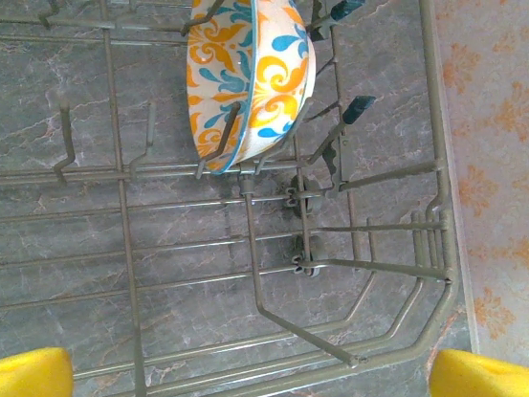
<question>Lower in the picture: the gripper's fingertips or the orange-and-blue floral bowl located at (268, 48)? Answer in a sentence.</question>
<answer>In the picture, the gripper's fingertips appear lower than the orange-and-blue floral bowl located at (268, 48).</answer>
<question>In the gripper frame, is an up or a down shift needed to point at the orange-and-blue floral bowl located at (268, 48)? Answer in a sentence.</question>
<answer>For pointing at the orange-and-blue floral bowl located at (268, 48), the required vertical shift in the gripper's own frame is up.</answer>
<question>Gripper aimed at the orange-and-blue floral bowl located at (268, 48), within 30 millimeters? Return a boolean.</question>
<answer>False</answer>
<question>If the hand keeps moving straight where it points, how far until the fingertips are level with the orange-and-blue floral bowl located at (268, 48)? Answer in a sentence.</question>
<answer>In the pointing direction, the distance still to close between the jaws and the orange-and-blue floral bowl located at (268, 48) is 12.3 centimeters.</answer>
